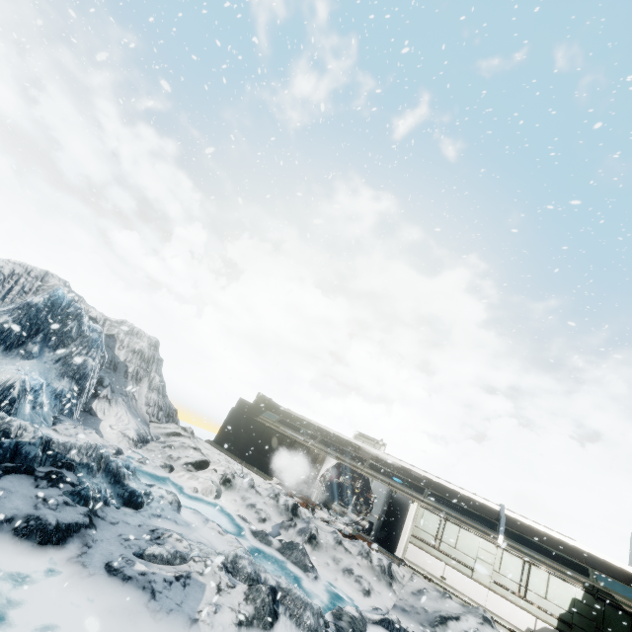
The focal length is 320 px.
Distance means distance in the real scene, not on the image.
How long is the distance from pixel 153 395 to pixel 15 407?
1042cm

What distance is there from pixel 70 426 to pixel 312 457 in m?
13.0

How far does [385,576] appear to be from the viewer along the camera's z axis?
13.1 m

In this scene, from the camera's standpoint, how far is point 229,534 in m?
10.9

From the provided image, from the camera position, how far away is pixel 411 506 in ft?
55.4

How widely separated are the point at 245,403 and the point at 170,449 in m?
8.63

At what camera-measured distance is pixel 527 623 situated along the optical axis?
13172 millimetres

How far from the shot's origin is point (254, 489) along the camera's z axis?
51.8 ft

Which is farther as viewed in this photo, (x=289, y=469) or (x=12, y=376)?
(x=289, y=469)

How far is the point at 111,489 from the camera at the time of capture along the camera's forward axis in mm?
9172

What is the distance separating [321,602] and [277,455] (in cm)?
1121

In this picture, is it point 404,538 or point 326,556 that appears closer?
point 326,556

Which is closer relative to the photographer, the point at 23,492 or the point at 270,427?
the point at 23,492

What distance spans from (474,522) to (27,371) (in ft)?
72.8

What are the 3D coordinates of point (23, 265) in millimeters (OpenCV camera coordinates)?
(-18126, -3148, 19562)

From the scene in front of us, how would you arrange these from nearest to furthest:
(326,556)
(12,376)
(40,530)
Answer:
(40,530)
(12,376)
(326,556)

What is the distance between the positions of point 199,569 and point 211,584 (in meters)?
0.46

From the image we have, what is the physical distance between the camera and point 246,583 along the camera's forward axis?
805 cm

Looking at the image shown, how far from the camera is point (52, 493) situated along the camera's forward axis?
23.7ft

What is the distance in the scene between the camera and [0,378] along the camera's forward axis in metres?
11.4

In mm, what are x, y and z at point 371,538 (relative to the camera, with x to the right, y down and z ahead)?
(2919, 11649, 16531)

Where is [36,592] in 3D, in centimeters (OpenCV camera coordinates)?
(-465, 460, 525)

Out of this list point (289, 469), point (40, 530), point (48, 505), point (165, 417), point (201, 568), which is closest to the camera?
point (40, 530)
